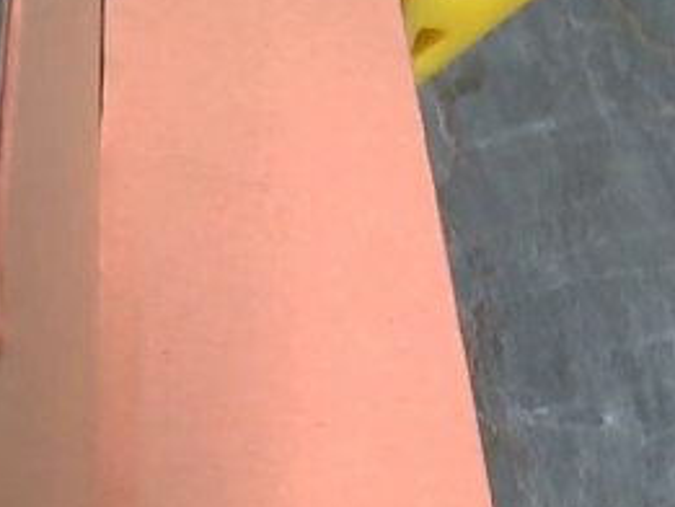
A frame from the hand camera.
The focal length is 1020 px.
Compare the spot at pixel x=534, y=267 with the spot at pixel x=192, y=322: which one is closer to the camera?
The spot at pixel x=192, y=322
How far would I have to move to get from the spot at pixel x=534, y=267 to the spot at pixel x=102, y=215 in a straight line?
About 148 millimetres
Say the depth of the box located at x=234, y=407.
About 92 millimetres
